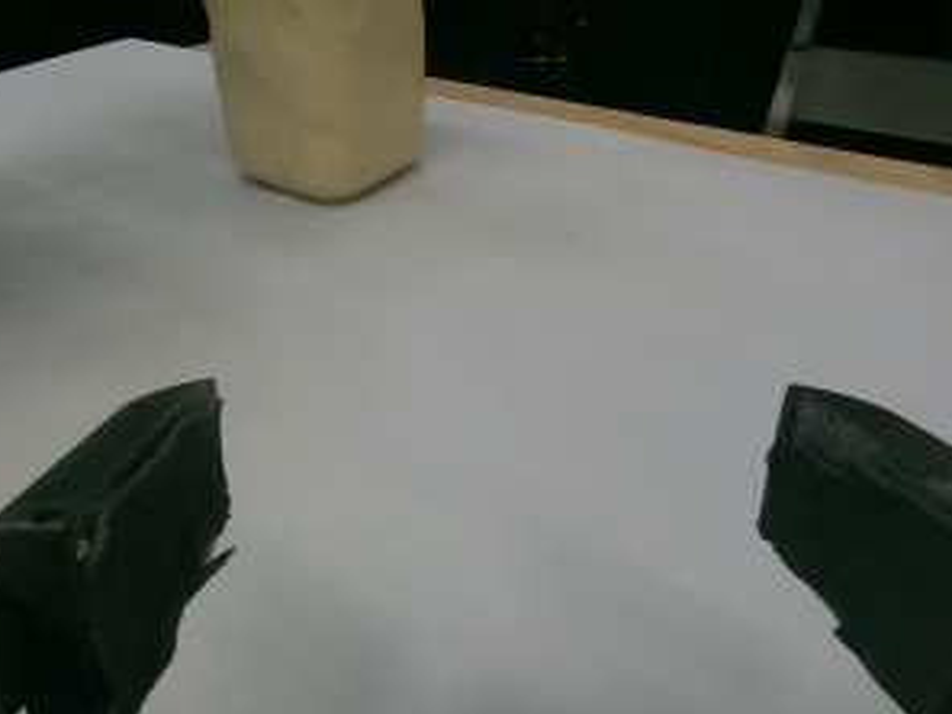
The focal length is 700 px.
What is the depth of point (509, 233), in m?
0.32
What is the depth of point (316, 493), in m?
0.20
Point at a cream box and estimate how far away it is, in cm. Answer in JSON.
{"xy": [316, 91], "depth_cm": 30.6}
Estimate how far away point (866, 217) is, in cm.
32.9
